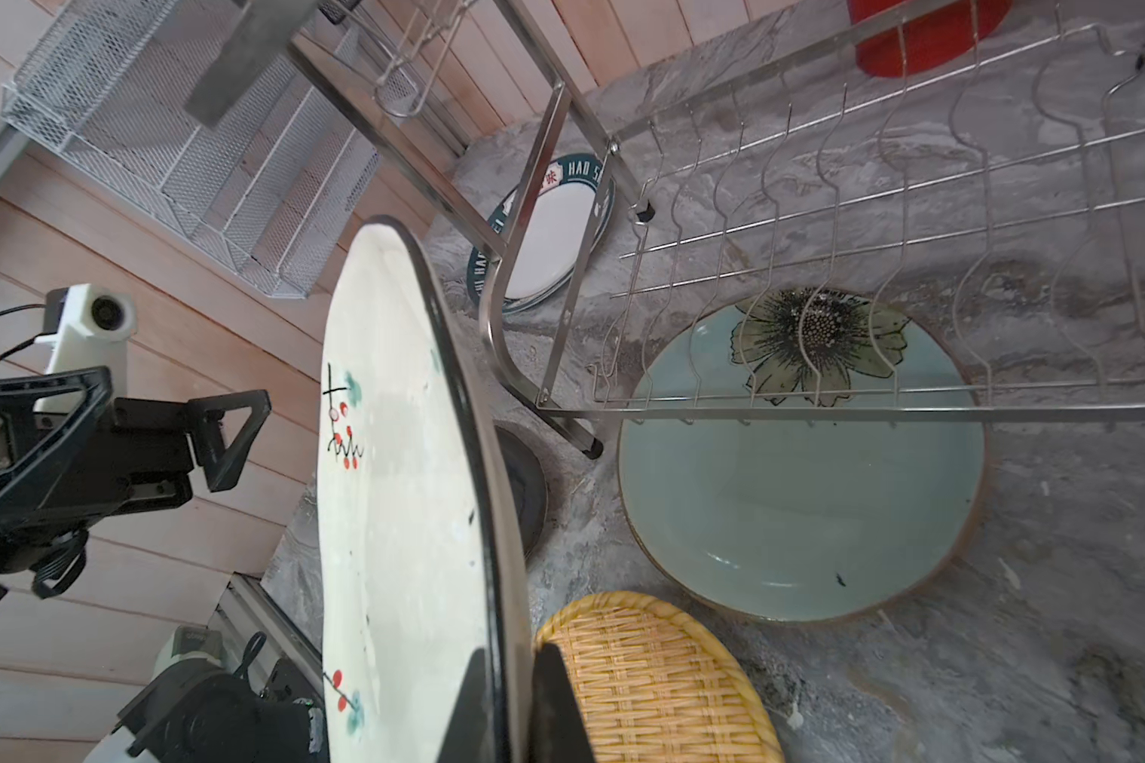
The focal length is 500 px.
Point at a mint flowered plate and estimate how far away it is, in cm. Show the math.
Pixel: (797, 519)
Edge pixels: (733, 305), (864, 609)
Apparent size = √((864 - 733)² + (609 - 305)²) = 331 px
Physical size ≈ 19.2 cm
Depth = focal length · physical size / apparent size = 500 · 19.2 / 331 = 29.0 cm
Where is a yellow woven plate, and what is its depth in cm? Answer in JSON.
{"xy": [677, 723], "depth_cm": 28.0}
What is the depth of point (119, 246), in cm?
59.6
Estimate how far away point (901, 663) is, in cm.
24.0
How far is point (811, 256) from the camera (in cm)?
36.0
